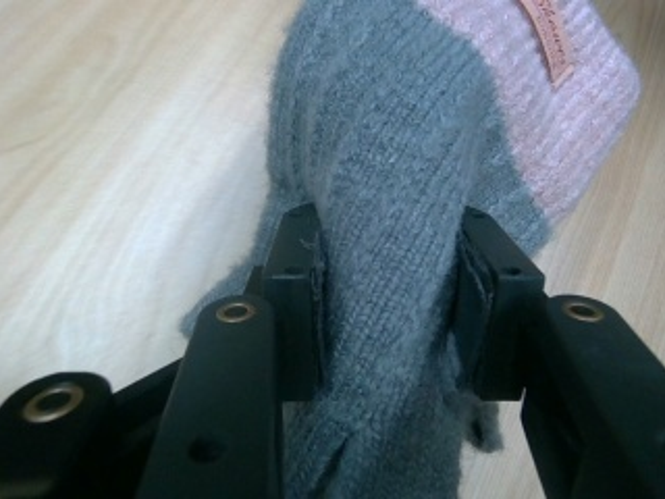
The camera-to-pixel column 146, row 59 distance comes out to 23.1 cm.
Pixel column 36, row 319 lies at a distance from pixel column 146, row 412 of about 15.1 cm.
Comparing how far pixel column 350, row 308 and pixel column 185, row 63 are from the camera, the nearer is pixel column 350, row 308.
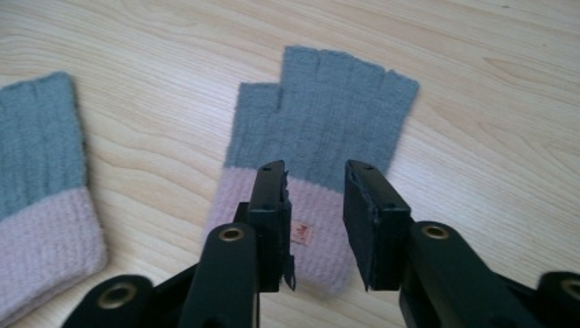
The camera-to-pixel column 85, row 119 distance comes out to 20.8 cm.
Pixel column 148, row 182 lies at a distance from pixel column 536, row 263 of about 23.2 cm.
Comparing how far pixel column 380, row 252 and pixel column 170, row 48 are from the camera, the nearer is pixel column 380, row 252.
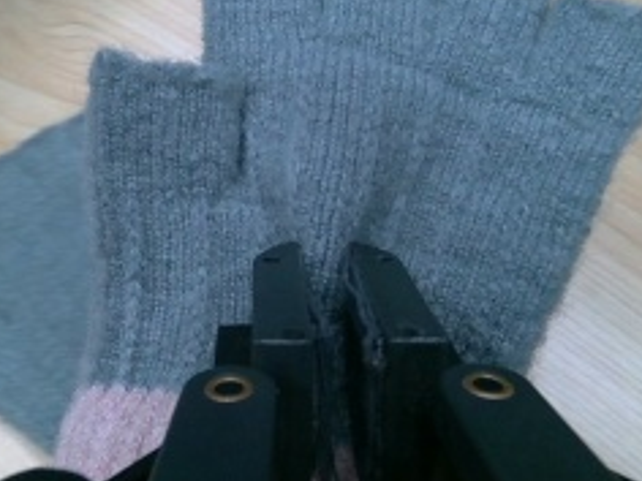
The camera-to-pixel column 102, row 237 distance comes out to 11.4 cm.
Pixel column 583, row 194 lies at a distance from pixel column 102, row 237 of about 9.2 cm.
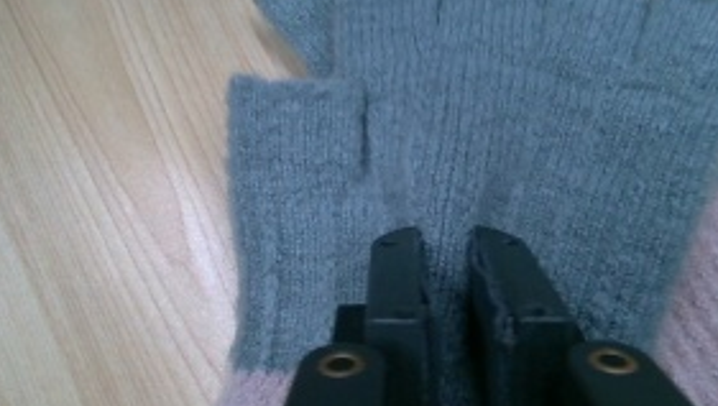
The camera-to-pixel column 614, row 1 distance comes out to 10.6 cm.
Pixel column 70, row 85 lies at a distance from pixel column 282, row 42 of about 6.2 cm.
